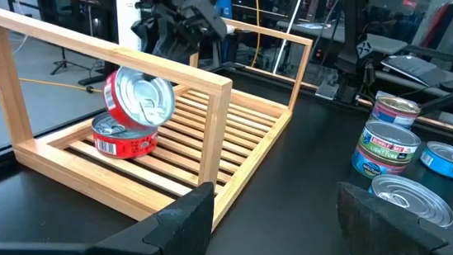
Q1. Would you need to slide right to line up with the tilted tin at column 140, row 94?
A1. No

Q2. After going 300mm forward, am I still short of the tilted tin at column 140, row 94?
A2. No

